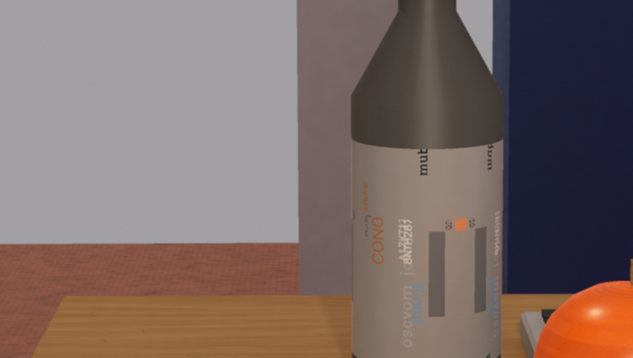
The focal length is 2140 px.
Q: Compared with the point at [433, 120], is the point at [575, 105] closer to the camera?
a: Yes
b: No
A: b
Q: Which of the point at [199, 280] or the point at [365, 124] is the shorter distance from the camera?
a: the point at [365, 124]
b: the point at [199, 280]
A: a
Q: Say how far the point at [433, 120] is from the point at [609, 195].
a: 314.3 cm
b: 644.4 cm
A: a
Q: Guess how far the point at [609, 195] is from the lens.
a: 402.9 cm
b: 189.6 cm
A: a
